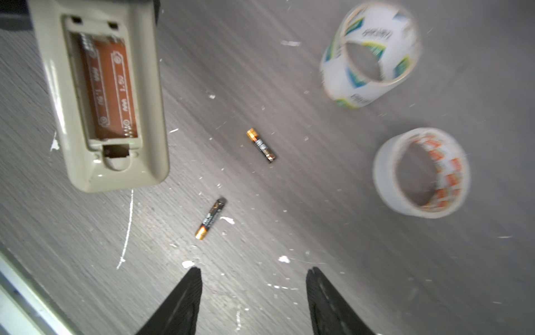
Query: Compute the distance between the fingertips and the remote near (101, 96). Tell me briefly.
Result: 11.4 cm in a straight line.
